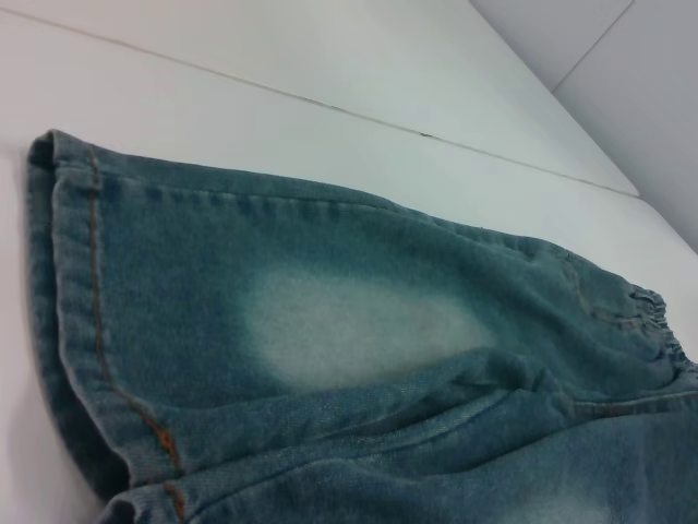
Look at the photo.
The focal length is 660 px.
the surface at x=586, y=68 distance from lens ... 962 millimeters
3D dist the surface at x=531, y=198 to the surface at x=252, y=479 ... 472 millimeters
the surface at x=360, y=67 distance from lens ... 594 millimeters
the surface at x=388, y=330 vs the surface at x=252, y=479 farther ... the surface at x=388, y=330
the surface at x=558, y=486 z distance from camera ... 302 millimeters
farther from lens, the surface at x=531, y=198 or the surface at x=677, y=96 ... the surface at x=677, y=96
